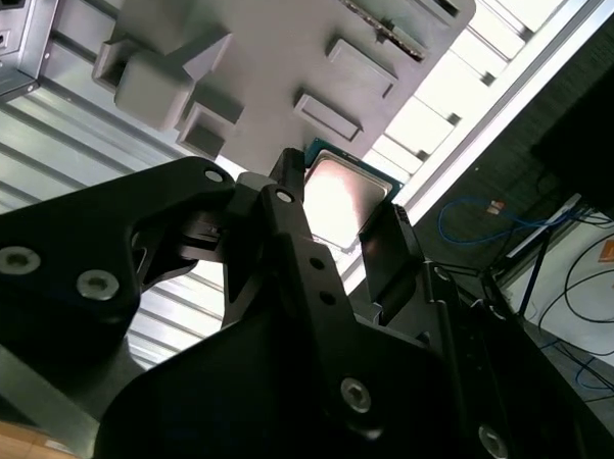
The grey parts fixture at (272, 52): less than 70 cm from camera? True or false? true
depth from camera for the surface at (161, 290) 45 cm
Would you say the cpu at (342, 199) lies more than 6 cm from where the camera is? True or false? true
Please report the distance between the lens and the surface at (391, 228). 14 cm
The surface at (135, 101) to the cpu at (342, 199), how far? 11 cm
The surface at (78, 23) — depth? 30 cm
